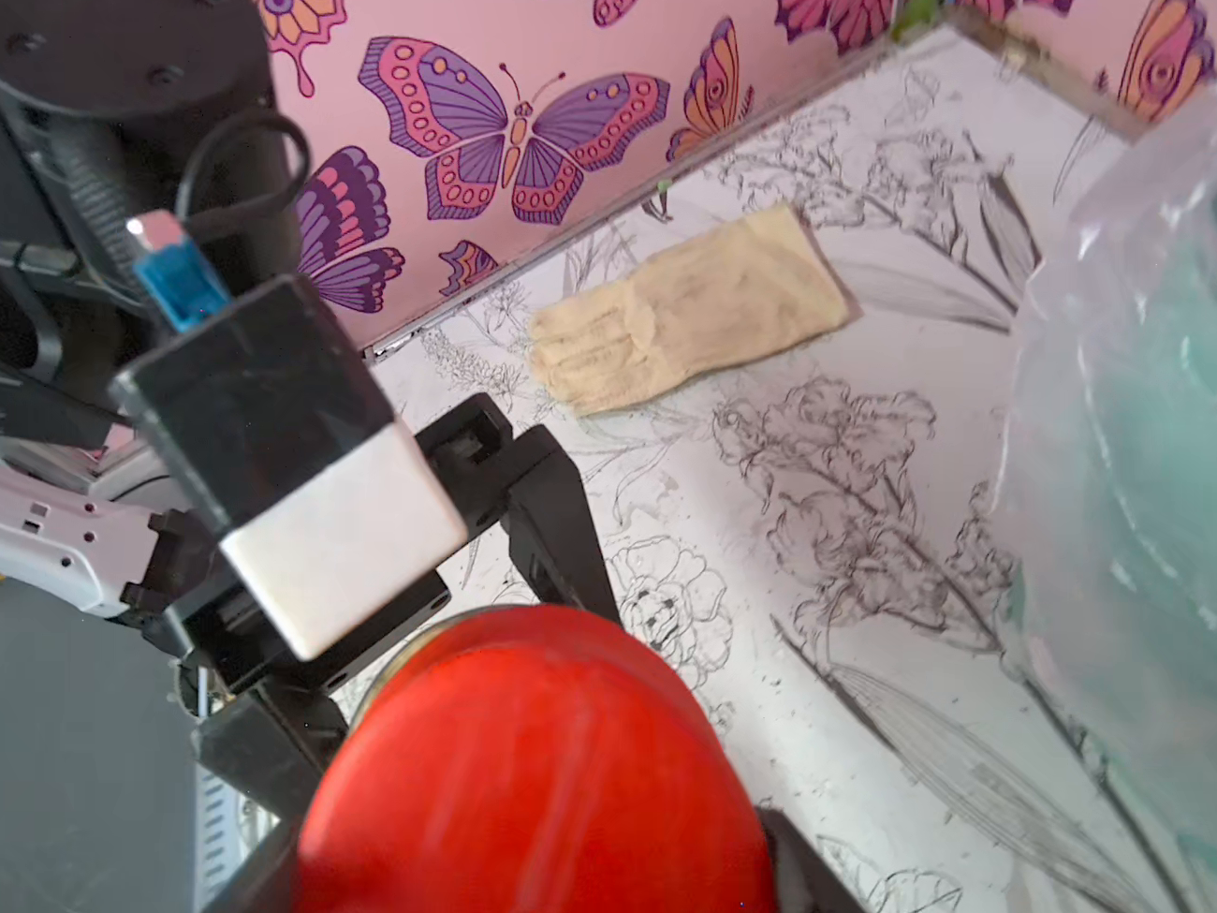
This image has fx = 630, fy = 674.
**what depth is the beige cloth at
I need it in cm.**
Somewhere near 51.6 centimeters.

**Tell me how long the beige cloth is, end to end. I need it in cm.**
Around 24.6 centimeters, longest side.

